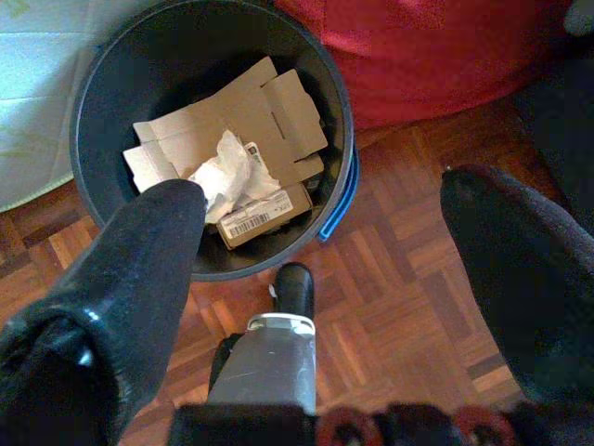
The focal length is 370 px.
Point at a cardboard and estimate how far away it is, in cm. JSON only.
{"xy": [290, 202], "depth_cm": 48.3}
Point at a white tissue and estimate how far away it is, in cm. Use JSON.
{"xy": [234, 178], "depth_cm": 48.2}
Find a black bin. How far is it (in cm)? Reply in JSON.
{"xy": [182, 50], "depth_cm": 43.3}
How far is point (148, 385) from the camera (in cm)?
6.8
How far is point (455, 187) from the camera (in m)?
0.09
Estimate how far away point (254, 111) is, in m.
0.48
